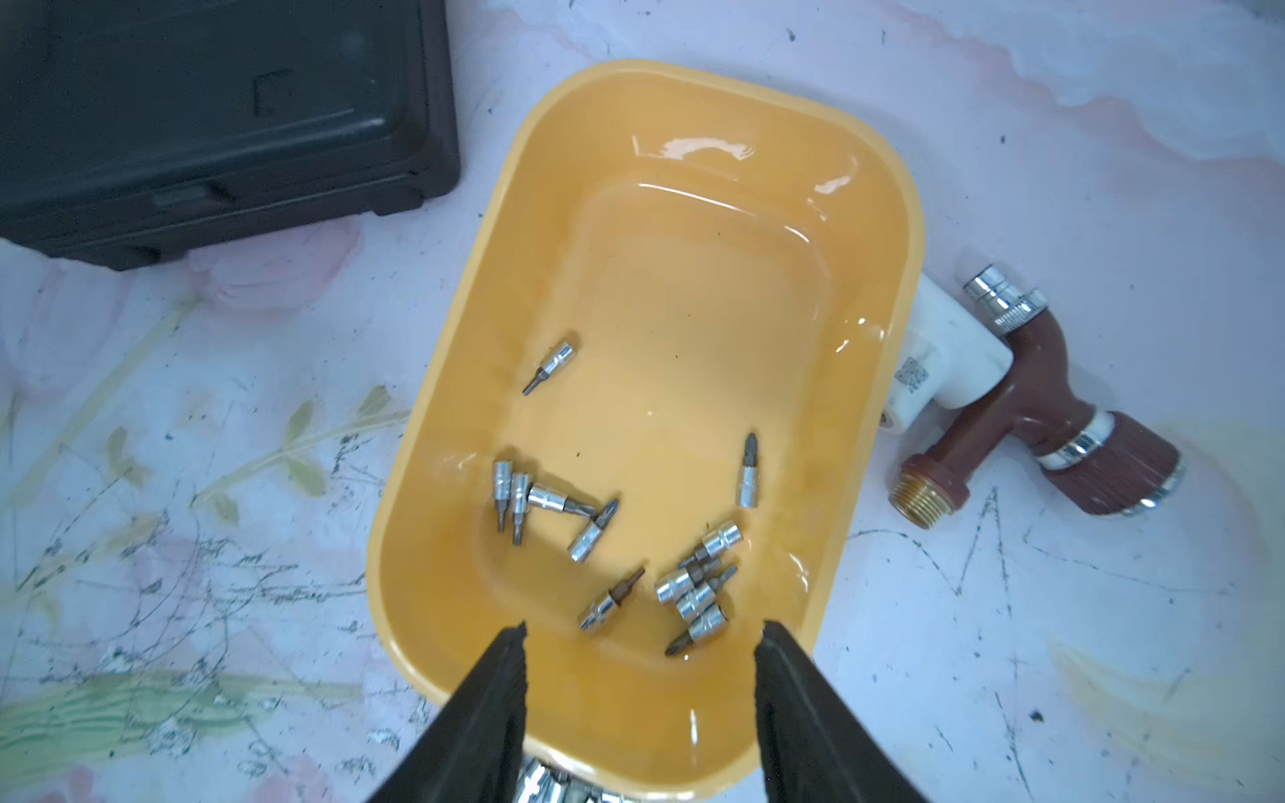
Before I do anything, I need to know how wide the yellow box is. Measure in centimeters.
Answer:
16.2
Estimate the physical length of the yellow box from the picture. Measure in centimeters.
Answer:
24.4
